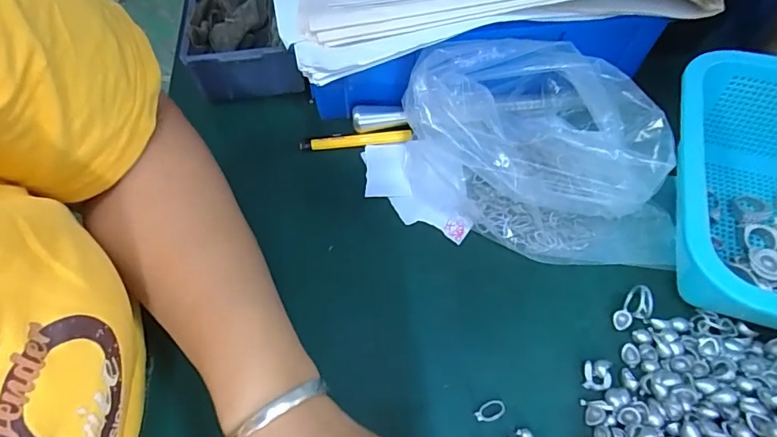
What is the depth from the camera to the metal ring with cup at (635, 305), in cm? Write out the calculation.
Edges: (649, 289), (619, 332)
True span across the line of sight ≈ 3.3 cm
Span in pixels = √((649 − 619)² + (332 − 289)²) = 52 px
Focal length ≈ 470 px
Depth = focal length × true span / span in pixels = 470 × 3.3 / 52 = 29.8 cm
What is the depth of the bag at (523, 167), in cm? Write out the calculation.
Edges: (408, 152), (675, 152)
True span across the line of sight ≈ 18.7 cm
Span in pixels = 675 − 408 = 267 px
Depth = focal length × true span / span in pixels = 470 × 18.7 / 267 = 32.9 cm
